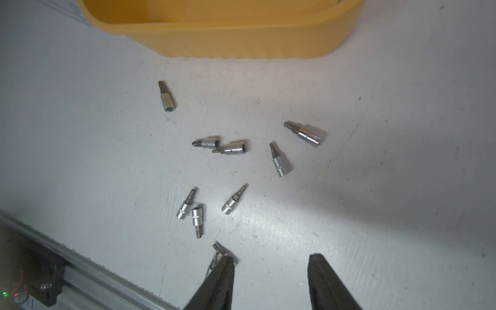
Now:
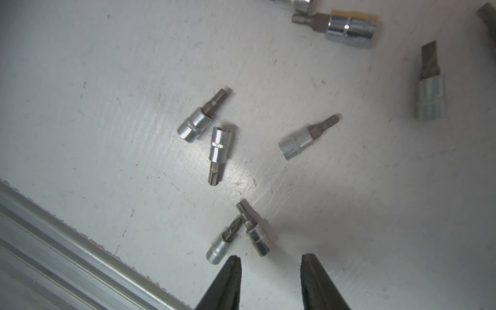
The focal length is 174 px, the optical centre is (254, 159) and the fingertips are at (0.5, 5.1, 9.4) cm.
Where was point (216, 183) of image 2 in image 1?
[200, 236]
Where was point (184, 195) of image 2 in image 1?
[188, 248]
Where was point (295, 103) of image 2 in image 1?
[226, 185]
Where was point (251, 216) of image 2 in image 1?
[221, 250]
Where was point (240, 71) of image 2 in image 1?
[199, 178]
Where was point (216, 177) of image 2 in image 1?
[199, 233]
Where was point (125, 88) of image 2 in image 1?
[152, 201]
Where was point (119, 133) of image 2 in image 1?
[152, 223]
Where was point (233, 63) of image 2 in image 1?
[195, 175]
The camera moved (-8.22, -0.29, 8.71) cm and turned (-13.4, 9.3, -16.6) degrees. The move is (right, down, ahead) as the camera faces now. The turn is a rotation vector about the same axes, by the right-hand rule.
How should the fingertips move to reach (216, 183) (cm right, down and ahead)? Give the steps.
Match in image 1: (200, 236)
Lens distortion: small
Corrected for the turn = (200, 236) rotated by (13.4, -9.3, 16.6) degrees = (157, 173)
Disparity in x = 157 - 216 = -59 px
Pixels from centre = 157 - 254 = -97 px
Depth = (focal length × move right - pixels from centre × move ahead) / disparity = (174 × (-8.22) - (-97) × 8.71) / (-59) = (-1430.28 - (-844.87)) / (-59) = -585.41 / (-59) = 9.9 cm
Right of the camera = (x - centre x) × depth / focal length = (216 - 254) × 9.9 / 174 = -2.2 cm
Down from the camera = (y - centre y) × depth / focal length = (183 - 159) × 9.9 / 174 = 1.4 cm
From the fingertips = (right, down, depth) - fingertips = (-2.2, 1.4, 9.9) - (0.5, 5.1, 9.4) = (-2.7, -3.7, 0.5) cm
Between the fingers? no
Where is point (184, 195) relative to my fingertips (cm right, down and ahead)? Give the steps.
Match in image 1: (188, 248)
Lens distortion: small
Corrected for the turn = (188, 248) rotated by (13.4, -9.3, 16.6) degrees = (142, 181)
Disparity in x = 142 - 184 = -42 px
Pixels from centre = 142 - 254 = -112 px
Depth = (focal length × move right - pixels from centre × move ahead) / disparity = (174 × (-8.22) - (-112) × 8.71) / (-42) = (-1430.28 - (-975.52)) / (-42) = -454.76 / (-42) = 10.8 cm
Right of the camera = (x - centre x) × depth / focal length = (184 - 254) × 10.8 / 174 = -4.3 cm
Down from the camera = (y - centre y) × depth / focal length = (195 - 159) × 10.8 / 174 = 2.2 cm
From the fingertips = (right, down, depth) - fingertips = (-4.3, 2.2, 10.8) - (0.5, 5.1, 9.4) = (-4.8, -2.9, 1.4) cm
Between the fingers? no
